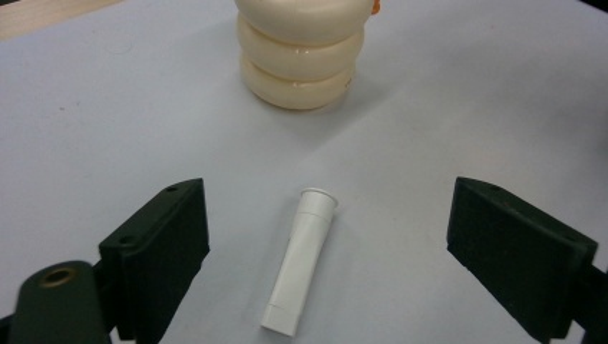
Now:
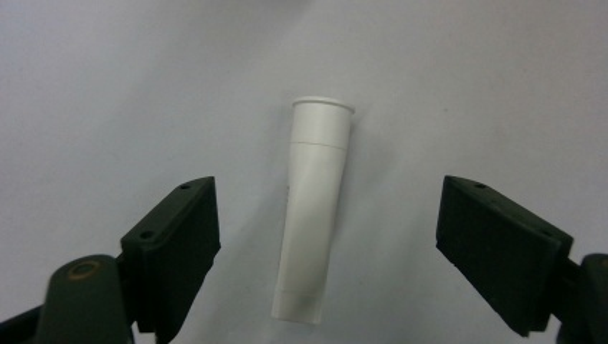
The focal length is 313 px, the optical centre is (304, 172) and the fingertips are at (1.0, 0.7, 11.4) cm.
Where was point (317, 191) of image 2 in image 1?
[309, 243]
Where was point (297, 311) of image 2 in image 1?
[281, 324]
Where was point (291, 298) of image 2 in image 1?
[279, 313]
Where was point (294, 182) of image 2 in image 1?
[294, 236]
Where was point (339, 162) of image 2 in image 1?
[324, 230]
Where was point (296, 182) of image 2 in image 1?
[295, 236]
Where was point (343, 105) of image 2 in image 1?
[332, 197]
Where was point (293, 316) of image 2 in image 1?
[277, 326]
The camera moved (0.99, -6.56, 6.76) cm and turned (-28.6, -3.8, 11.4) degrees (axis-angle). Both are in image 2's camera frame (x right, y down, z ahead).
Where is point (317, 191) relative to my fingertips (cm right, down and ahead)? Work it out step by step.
In image 1: (309, 243)
Lens distortion: small
With the camera's turn undone = (309, 243) rotated by (28.6, 3.8, -11.4) degrees = (329, 80)
Parallax in y = 80 - 191 = -111 px
Pixels from centre = 80 - 172 = -92 px
Depth = (focal length × move down - pixels from centre × move ahead) / parallax = (313 × (-6.56) - (-92) × 6.76) / (-111) = (-2053.28 - (-621.92)) / (-111) = -1431.36 / (-111) = 12.9 cm
Right of the camera = (x - centre x) × depth / focal length = (317 - 304) × 12.9 / 313 = 0.5 cm
Down from the camera = (y - centre y) × depth / focal length = (191 - 172) × 12.9 / 313 = 0.8 cm
From the fingertips = (right, down, depth) - fingertips = (0.5, 0.8, 12.9) - (1.0, 0.7, 11.4) = (-0.5, 0.1, 1.5) cm
Between the fingers? maybe
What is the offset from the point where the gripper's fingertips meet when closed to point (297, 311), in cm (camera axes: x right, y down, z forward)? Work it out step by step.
In image 1: (281, 324)
Lens distortion: small
With the camera's turn undone = (281, 324) rotated by (28.6, 3.8, -11.4) degrees = (316, 157)
Parallax in y = 157 - 311 = -154 px
Pixels from centre = 157 - 172 = -15 px
Depth = (focal length × move down - pixels from centre × move ahead) / parallax = (313 × (-6.56) - (-15) × 6.76) / (-154) = (-2053.28 - (-101.4)) / (-154) = -1951.88 / (-154) = 12.7 cm
Right of the camera = (x - centre x) × depth / focal length = (297 - 304) × 12.7 / 313 = -0.3 cm
Down from the camera = (y - centre y) × depth / focal length = (311 - 172) × 12.7 / 313 = 5.6 cm
From the fingertips = (right, down, depth) - fingertips = (-0.3, 5.6, 12.7) - (1.0, 0.7, 11.4) = (-1.3, 4.9, 1.3) cm
Between the fingers? no
